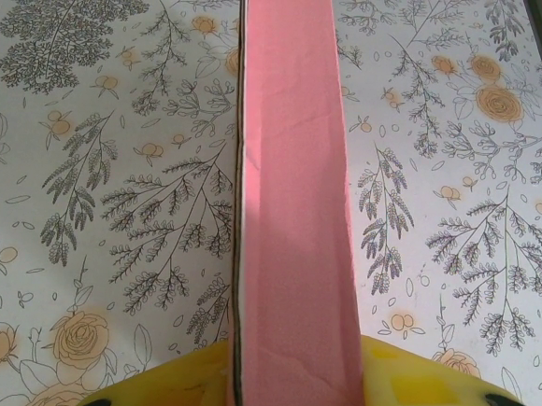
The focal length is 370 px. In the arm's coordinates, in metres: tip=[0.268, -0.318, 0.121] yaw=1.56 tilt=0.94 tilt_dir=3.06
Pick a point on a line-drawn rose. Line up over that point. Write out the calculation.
Line-drawn rose: at (502, 106)
Where the gripper would land: (297, 357)
Offset right in the image ≈ 0.182 m
Offset up in the image ≈ 0.207 m
Image right, in the arm's axes = (cos(yaw), sin(yaw)) = (cos(1.56), sin(1.56)) = (0.011, 1.000)
Image up, in the arm's axes = (-sin(yaw), cos(yaw)) = (-1.000, 0.011)
Move = offset right × image right + offset up × image up = 0.182 × (0.011, 1.000) + 0.207 × (-1.000, 0.011) = (-0.205, 0.184) m
Target = tip + move = (0.268, -0.318) + (-0.205, 0.184) = (0.063, -0.134) m
Distance to move = √((-0.205)² + 0.184²) = 0.275 m
Lined up to begin with (within 0.02 m)? 0.275 ≥ 0.02, so no
